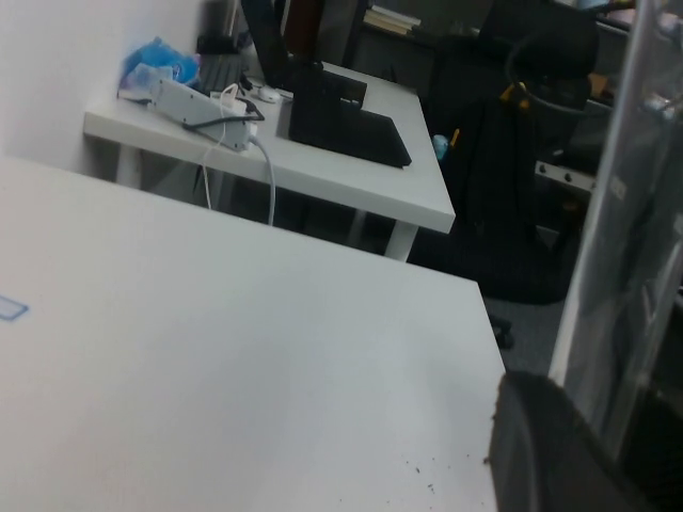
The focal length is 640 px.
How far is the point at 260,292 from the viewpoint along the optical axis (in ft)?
1.583

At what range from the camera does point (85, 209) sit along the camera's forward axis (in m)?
0.509

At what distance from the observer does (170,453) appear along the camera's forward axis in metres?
0.337

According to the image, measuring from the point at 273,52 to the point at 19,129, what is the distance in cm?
49.4

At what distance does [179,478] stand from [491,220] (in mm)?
967

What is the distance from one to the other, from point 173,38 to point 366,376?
0.501m

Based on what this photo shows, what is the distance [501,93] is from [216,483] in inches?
37.63

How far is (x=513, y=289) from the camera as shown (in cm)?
113.8

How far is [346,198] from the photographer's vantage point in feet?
2.306

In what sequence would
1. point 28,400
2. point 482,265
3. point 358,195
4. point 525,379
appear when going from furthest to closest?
point 482,265, point 358,195, point 28,400, point 525,379

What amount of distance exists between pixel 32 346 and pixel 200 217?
0.679 feet

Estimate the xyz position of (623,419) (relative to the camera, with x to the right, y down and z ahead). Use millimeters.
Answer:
(49, 27, 112)

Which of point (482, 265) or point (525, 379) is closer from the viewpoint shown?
point (525, 379)

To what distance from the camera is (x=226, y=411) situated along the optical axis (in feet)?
1.225

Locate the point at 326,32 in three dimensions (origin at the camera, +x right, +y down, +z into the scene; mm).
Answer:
(-17, -464, 1298)

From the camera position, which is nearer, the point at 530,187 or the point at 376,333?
the point at 376,333

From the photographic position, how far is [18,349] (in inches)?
14.44

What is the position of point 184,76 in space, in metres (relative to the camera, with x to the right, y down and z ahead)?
(-0.154, -0.194, 0.668)

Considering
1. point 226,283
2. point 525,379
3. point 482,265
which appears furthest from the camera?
point 482,265

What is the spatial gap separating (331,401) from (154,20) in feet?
1.547

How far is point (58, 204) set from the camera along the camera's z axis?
0.503 m

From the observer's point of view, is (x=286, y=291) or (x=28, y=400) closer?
(x=28, y=400)

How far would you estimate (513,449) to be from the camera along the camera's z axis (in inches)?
4.01
